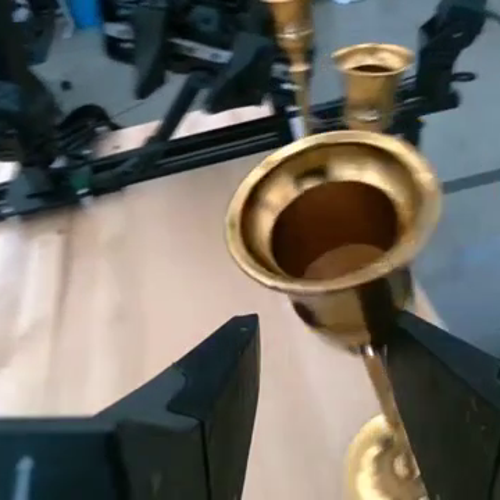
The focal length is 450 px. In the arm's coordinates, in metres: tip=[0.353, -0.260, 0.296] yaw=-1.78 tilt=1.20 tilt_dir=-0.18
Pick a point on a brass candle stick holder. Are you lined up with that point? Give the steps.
Brass candle stick holder: at (296, 43)
Spot straight below the gripper: (327, 332)
Offset right in the image ≈ -0.004 m
Offset up in the image ≈ 0.216 m
Image right, in the arm's axes = (cos(yaw), sin(yaw)) = (cos(-1.78), sin(-1.78)) = (-0.208, -0.978)
Image up, in the arm's axes = (-sin(yaw), cos(yaw)) = (0.978, -0.208)
Move = offset right × image right + offset up × image up = -0.004 × (-0.208, -0.978) + 0.216 × (0.978, -0.208) = (0.212, -0.041) m
Target = tip + move = (0.353, -0.260) + (0.212, -0.041) = (0.565, -0.301) m
Distance to move = √(0.212² + (-0.041)²) = 0.216 m
Lined up (within 0.02 m)? 0.216 ≥ 0.02, so no
